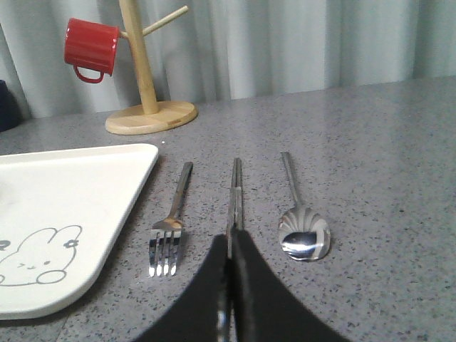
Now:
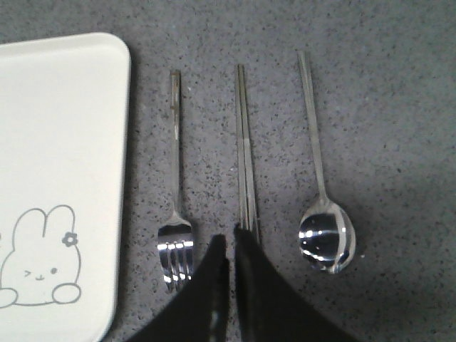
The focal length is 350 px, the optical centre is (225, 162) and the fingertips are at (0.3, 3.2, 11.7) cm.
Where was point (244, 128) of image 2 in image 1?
[237, 182]
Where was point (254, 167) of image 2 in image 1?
[243, 202]
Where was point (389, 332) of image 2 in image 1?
[372, 300]
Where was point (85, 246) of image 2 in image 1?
[83, 247]
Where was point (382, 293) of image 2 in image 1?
[361, 273]
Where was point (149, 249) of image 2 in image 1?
[140, 250]
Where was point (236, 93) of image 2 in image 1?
[233, 170]
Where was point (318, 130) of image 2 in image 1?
[297, 185]
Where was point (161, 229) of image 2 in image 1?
[155, 225]
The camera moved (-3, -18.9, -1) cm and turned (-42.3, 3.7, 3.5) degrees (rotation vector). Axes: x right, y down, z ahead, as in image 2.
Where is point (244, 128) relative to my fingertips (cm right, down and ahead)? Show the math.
Same point in image 1: (237, 182)
Lens distortion: small
Without the rotation = (237, 182) rotated by (42.3, -3.7, -3.5) degrees = (205, -122)
Disparity in y = -122 - 128 = -250 px
Pixels from centre = -122 - 162 = -284 px
Depth = (focal length · move down - pixels from centre · move ahead) / disparity = (350 · (-18.9) - (-284) · (-1)) / (-250) = (-6615 - 284) / (-250) = -6899 / (-250) = 27.6 cm
Right of the camera = (x - centre x) · depth / focal length = (244 - 225) · 27.6 / 350 = 1.5 cm
Down from the camera = (y - centre y) · depth / focal length = (128 - 162) · 27.6 / 350 = -2.7 cm
Offset = (right, down, depth) - fingertips = (1.5, -2.7, 27.6) - (0.3, 3.2, 11.7) = (1.2, -5.9, 15.9) cm
Would the fingertips close on that exact spot? no
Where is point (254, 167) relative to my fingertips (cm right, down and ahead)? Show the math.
Same point in image 1: (243, 202)
Lens distortion: small
Without the rotation = (243, 202) rotated by (42.3, -3.7, -3.5) degrees = (214, -91)
Disparity in y = -91 - 167 = -258 px
Pixels from centre = -91 - 162 = -253 px
Depth = (focal length · move down - pixels from centre · move ahead) / disparity = (350 · (-18.9) - (-253) · (-1)) / (-258) = (-6615 - 253) / (-258) = -6868 / (-258) = 26.6 cm
Right of the camera = (x - centre x) · depth / focal length = (254 - 225) · 26.6 / 350 = 2.2 cm
Down from the camera = (y - centre y) · depth / focal length = (167 - 162) · 26.6 / 350 = 0.4 cm
Offset = (right, down, depth) - fingertips = (2.2, 0.4, 26.6) - (0.3, 3.2, 11.7) = (1.9, -2.8, 14.9) cm
Would the fingertips close on that exact spot? no
